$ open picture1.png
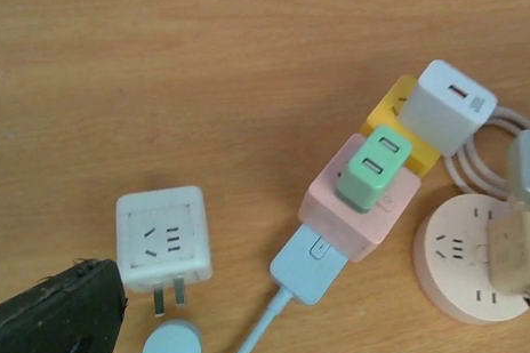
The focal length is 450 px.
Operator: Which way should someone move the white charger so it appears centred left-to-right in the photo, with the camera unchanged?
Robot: left
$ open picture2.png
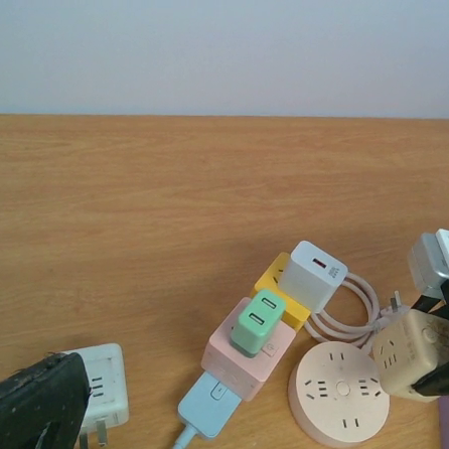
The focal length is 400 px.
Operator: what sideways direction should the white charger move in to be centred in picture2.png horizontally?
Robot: left
